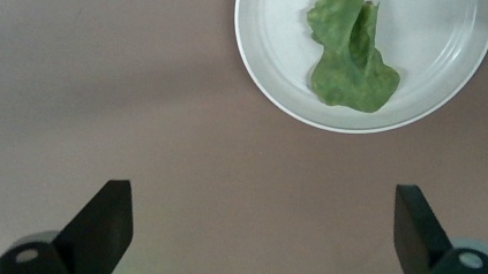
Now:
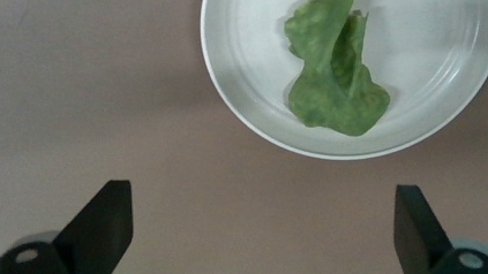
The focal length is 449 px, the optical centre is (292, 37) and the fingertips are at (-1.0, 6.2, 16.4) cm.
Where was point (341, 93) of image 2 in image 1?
[358, 72]
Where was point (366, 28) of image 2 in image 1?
[377, 15]
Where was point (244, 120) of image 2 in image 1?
[272, 99]
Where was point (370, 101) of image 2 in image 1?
[383, 80]
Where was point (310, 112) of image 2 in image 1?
[331, 91]
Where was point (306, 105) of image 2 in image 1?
[327, 84]
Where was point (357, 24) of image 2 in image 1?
[369, 13]
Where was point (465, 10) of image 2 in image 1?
out of view
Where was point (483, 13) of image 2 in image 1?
[479, 1]
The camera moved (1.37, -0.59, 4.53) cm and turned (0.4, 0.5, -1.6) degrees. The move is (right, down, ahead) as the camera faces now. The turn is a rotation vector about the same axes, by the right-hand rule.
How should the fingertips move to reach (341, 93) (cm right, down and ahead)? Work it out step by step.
Match in image 1: (358, 72)
Lens distortion: small
With the camera's turn undone = (358, 72) rotated by (-0.4, -0.5, 1.6) degrees = (353, 77)
Shift in y = 77 − 93 = -16 px
Pixels from centre = 77 − 37 = 40 px
Depth = (focal length × move down − pixels from centre × move ahead) ÷ shift = (449 × (-0.59) − 40 × 4.53) ÷ (-16) = (-264.91 − 181.2) ÷ (-16) = -446.11 ÷ (-16) = 27.9 cm
Right of the camera = (x − centre x) × depth ÷ focal length = (341 − 292) × 27.9 ÷ 449 = 3.0 cm
Down from the camera = (y − centre y) × depth ÷ focal length = (93 − 37) × 27.9 ÷ 449 = 3.5 cm
Offset = (right, down, depth) − fingertips = (3.0, 3.5, 27.9) − (-1.0, 6.2, 16.4) = (4.0, -2.7, 11.5) cm
Would the fingertips close on that exact spot? no
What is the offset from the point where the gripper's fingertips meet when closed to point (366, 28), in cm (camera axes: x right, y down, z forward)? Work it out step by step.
Match in image 1: (377, 15)
Lens distortion: small
With the camera's turn undone = (377, 15) rotated by (-0.4, -0.5, 1.6) degrees = (373, 20)
Shift in y = 20 − 28 = -8 px, too small to triangulate
Depth ≈ 31.4 cm
Right of the camera = (x − centre x) × depth ÷ focal length = (366 − 292) × 31.4 ÷ 449 = 5.2 cm
Down from the camera = (y − centre y) × depth ÷ focal length = (28 − 37) × 31.4 ÷ 449 = -0.6 cm
Offset = (right, down, depth) − fingertips = (5.2, -0.6, 31.4) − (-1.0, 6.2, 16.4) = (6.2, -6.8, 15.0) cm
Would the fingertips close on that exact spot? no
